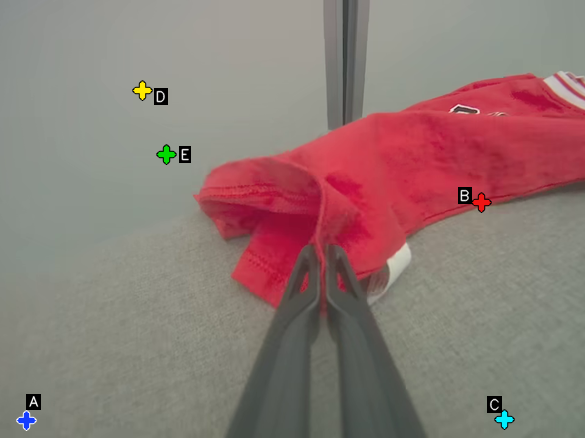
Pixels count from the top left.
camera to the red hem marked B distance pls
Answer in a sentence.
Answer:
It's roughly 7.1 inches from the lens.
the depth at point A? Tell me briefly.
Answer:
5.4 inches.
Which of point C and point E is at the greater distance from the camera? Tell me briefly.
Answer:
Looks like point E.
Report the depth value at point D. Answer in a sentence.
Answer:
I'd estimate 14.2 inches.
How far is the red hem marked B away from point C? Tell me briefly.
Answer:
About 4.8 inches apart.
